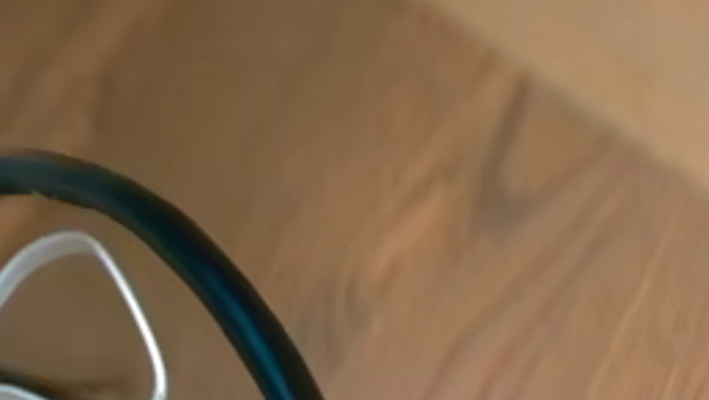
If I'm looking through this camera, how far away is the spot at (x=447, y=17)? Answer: 554 mm
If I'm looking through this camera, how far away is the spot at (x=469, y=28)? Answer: 553 mm
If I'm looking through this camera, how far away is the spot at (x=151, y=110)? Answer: 500 mm
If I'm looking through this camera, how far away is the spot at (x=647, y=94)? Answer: 512 mm
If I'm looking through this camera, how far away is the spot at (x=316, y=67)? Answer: 527 mm
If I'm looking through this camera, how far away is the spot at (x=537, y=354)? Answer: 501 mm
